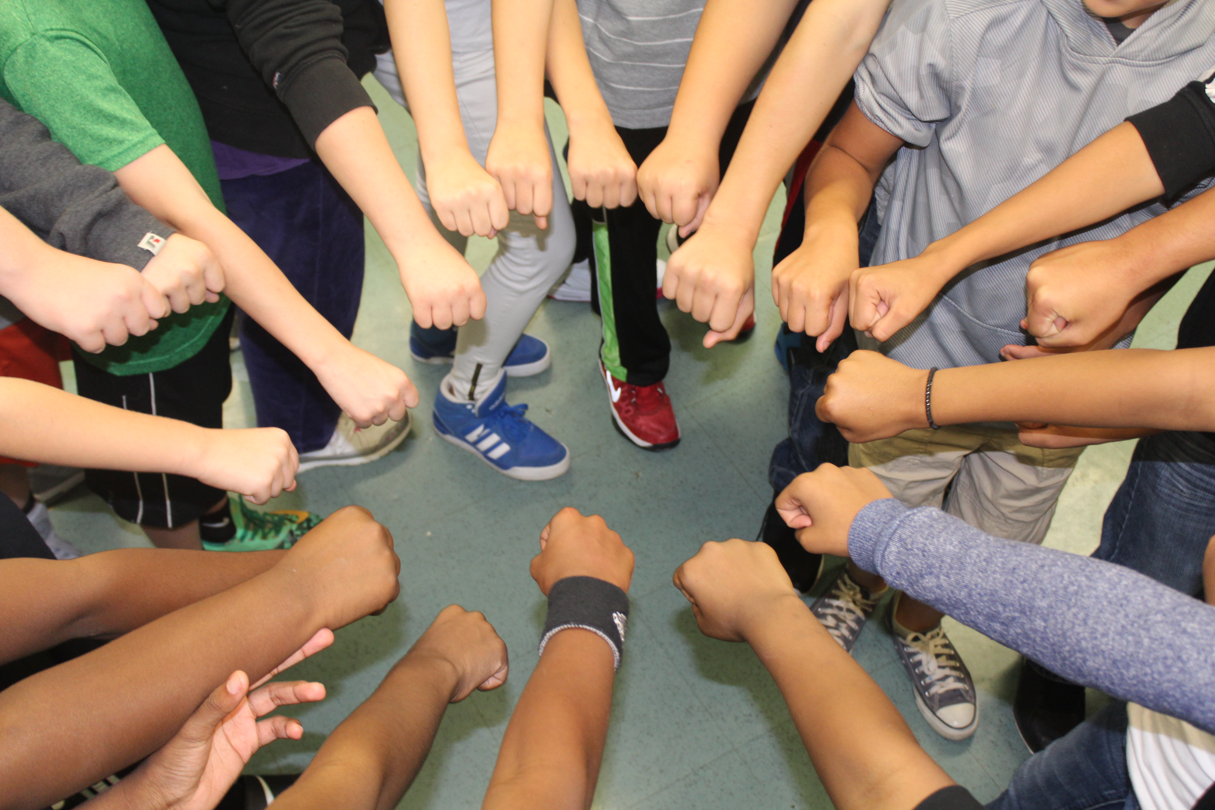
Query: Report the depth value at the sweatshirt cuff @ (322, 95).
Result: Maybe 93 cm.
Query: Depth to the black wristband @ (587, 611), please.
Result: Roughly 88 cm from the viewpoint.
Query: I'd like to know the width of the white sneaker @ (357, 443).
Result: That'd be about 8 cm.
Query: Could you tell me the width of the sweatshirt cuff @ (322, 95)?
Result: About 7 cm.
